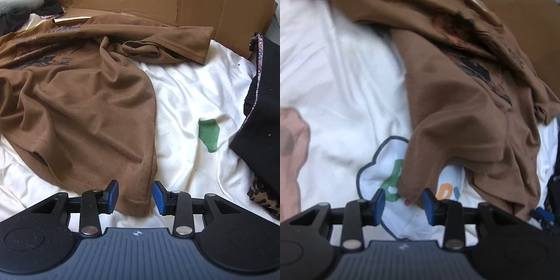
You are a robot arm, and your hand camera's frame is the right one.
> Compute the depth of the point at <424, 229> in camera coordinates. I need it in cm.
~17.0 cm
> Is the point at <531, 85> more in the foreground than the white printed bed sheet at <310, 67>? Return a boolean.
False
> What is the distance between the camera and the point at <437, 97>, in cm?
~18.4 cm
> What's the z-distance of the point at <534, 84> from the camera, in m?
~0.330 m
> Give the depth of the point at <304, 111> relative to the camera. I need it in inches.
~5.7 in
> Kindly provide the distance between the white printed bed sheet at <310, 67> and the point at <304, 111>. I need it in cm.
~4.8 cm
